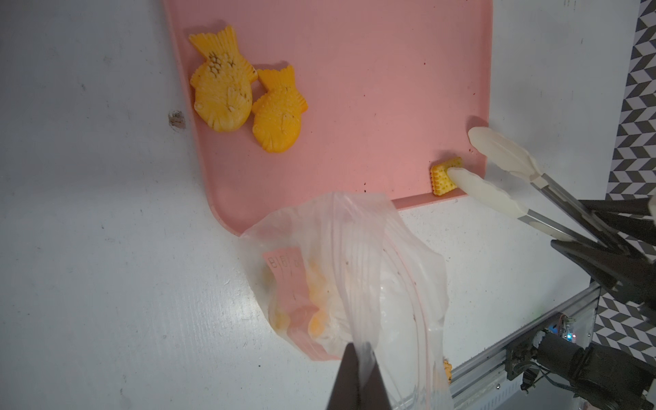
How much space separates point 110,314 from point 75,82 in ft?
0.458

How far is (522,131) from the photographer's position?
0.344 metres

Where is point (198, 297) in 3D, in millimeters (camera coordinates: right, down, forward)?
(-119, 58, 183)

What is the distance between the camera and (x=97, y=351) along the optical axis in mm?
159

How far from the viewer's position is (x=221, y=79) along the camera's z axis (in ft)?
0.509

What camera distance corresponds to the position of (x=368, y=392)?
0.224ft

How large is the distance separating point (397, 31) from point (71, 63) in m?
0.243

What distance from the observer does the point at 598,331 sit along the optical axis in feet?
1.997

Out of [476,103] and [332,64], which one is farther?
[476,103]

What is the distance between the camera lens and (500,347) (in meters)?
0.410

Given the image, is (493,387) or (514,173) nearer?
(514,173)

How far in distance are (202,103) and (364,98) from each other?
0.137m

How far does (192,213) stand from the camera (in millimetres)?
173

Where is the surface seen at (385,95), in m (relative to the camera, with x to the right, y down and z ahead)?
(0.039, -0.115, 0.229)

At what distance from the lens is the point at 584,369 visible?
364mm

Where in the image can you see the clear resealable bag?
[348,270]

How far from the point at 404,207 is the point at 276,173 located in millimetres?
139

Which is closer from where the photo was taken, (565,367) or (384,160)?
(384,160)
